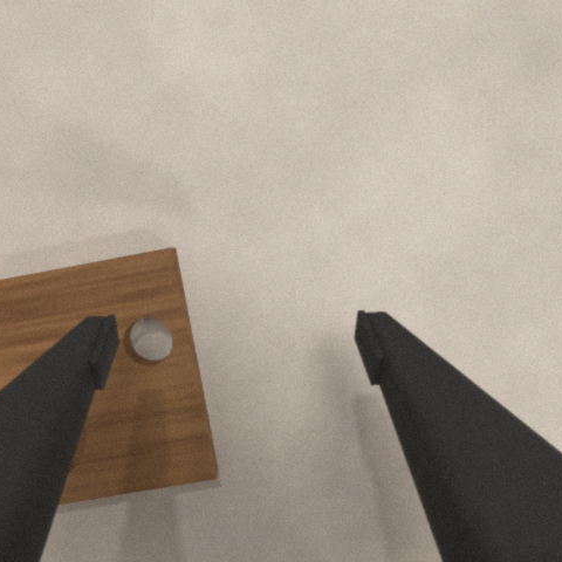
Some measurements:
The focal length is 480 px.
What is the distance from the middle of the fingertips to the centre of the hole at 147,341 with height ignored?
1.3 inches
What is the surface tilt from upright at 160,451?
90°
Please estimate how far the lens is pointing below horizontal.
86°
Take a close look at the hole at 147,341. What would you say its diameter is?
0.6 inches
